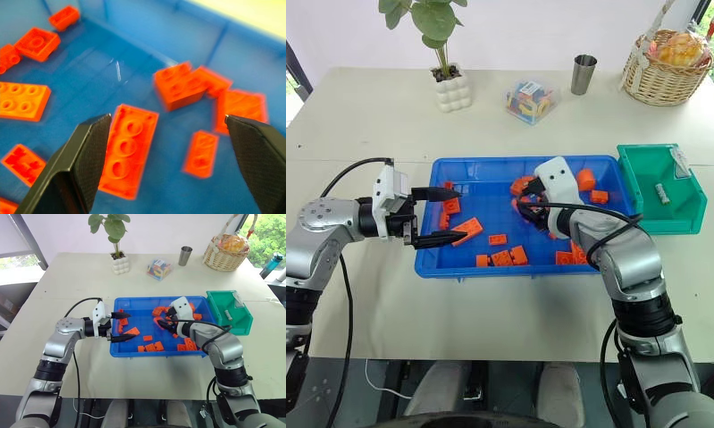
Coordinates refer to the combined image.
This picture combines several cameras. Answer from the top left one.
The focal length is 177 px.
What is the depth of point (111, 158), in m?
0.132
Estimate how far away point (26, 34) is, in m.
0.195
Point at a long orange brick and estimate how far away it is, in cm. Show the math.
Location: (127, 149)
Edge pixels: (113, 195), (138, 108)
Size in pixels = √((138 - 113)² + (195 - 108)²) = 91 px
Actual size ≈ 7.1 cm
Depth = focal length · actual size / size in pixels = 177 · 7.1 / 91 = 13.8 cm
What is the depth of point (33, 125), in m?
0.154
